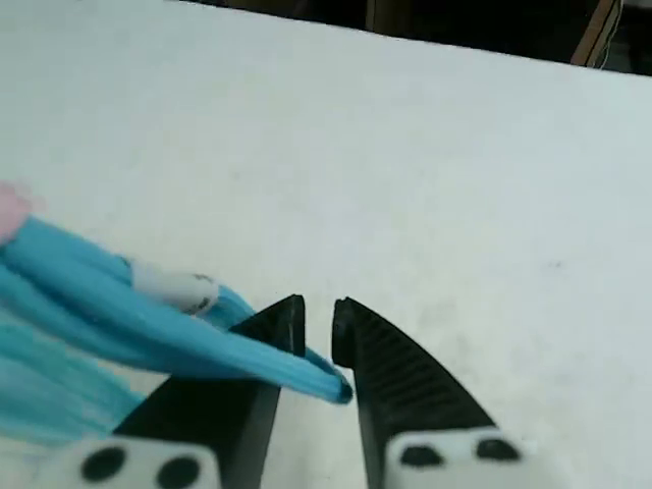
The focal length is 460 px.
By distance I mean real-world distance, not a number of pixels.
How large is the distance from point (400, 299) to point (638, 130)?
209mm

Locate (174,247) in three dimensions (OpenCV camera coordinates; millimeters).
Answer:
(-84, 1, 237)

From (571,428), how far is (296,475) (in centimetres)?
11.0

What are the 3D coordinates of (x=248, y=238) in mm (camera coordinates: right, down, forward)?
(-47, -3, 241)

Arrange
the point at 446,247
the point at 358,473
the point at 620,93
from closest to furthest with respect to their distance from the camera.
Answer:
the point at 358,473, the point at 446,247, the point at 620,93

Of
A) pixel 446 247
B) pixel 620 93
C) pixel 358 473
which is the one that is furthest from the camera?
pixel 620 93

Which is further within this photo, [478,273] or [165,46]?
[165,46]

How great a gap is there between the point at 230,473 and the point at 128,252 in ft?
0.61

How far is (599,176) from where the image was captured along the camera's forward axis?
0.27 m

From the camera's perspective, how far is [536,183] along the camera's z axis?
26.8 centimetres

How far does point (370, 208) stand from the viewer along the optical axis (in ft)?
0.84

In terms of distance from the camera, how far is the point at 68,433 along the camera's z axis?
0.567 feet

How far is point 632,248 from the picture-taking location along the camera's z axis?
24.0 cm

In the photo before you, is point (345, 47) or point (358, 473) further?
point (345, 47)

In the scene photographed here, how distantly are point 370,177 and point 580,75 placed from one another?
0.19 meters

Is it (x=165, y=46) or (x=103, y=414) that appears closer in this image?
(x=103, y=414)

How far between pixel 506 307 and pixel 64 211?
0.24 m

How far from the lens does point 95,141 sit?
29.1 cm

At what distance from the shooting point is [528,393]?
0.19m

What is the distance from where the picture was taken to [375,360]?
0.11 m

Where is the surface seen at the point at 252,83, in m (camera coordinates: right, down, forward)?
(-0.061, -0.117, 0.332)

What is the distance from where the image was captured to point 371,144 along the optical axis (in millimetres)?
290

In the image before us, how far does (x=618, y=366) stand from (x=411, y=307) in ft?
0.30
